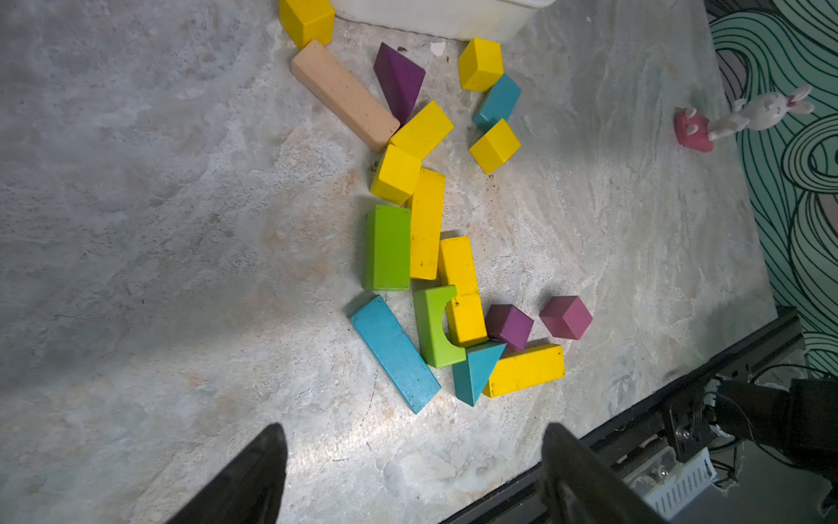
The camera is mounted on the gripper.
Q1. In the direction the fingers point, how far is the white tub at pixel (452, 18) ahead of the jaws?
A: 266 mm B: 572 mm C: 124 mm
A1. A: 266 mm

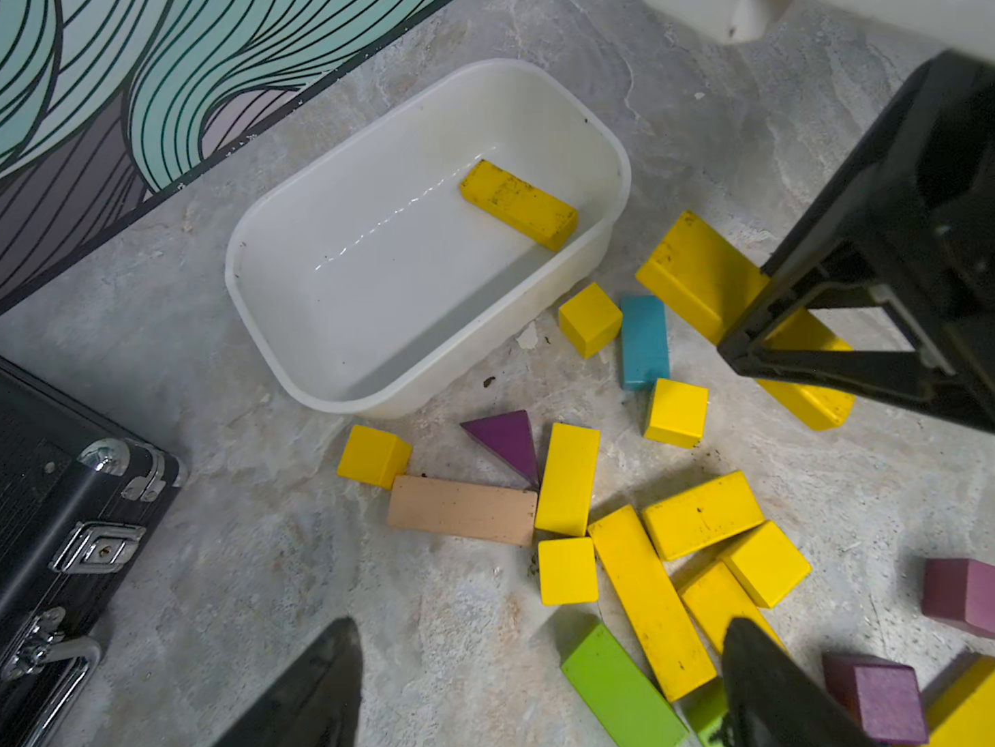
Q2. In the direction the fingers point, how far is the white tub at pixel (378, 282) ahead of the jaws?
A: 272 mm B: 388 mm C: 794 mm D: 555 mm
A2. A: 272 mm

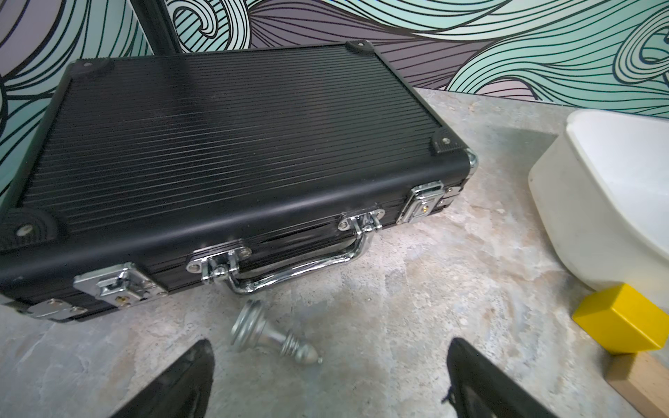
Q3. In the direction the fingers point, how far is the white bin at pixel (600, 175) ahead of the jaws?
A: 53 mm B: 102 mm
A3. B: 102 mm

